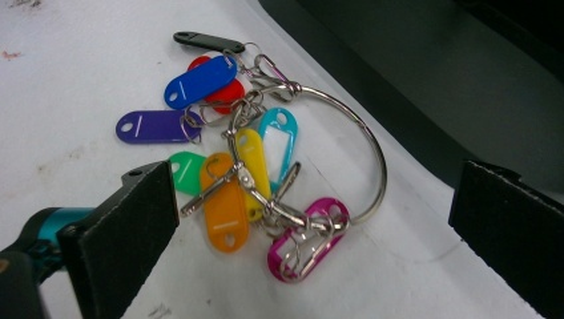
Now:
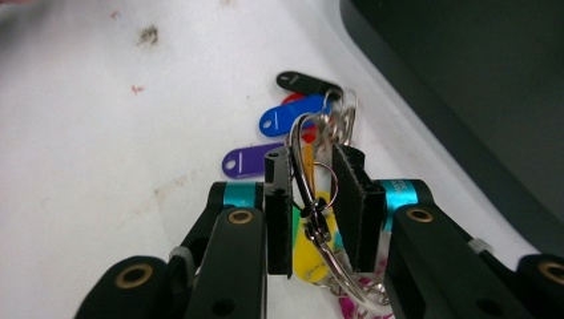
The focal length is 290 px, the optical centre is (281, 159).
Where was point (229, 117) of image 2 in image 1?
[137, 83]
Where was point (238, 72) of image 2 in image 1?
[147, 39]
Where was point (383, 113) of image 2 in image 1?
[302, 75]
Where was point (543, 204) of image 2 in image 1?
[444, 129]
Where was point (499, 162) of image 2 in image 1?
[407, 100]
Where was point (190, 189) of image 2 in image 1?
[90, 161]
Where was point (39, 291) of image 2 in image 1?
out of view
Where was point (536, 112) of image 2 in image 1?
[427, 72]
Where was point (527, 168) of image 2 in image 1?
[427, 115]
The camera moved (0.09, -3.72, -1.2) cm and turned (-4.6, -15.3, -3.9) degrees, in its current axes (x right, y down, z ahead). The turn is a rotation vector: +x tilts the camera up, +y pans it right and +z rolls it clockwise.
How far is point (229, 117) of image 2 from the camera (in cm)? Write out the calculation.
Same point in image 1: (137, 83)
Lens distortion: small
Corrected for the turn = (137, 83) rotated by (4.6, 15.3, 3.9) degrees = (228, 59)
Shift in y = 59 - 117 = -58 px
Pixels from centre = 59 - 159 = -100 px
Depth = (focal length * move down - pixels from centre * move ahead) / shift = (290 * (-3.72) - (-100) * (-1.2)) / (-58) = (-1078.8 - 120) / (-58) = -1198.8 / (-58) = 20.7 cm
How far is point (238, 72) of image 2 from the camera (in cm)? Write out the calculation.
Same point in image 1: (147, 39)
Lens distortion: small
Corrected for the turn = (147, 39) rotated by (4.6, 15.3, 3.9) degrees = (238, 15)
Shift in y = 15 - 72 = -57 px
Pixels from centre = 15 - 159 = -144 px
Depth = (focal length * move down - pixels from centre * move ahead) / shift = (290 * (-3.72) - (-144) * (-1.2)) / (-57) = (-1078.8 - 172.8) / (-57) = -1251.6 / (-57) = 22.0 cm
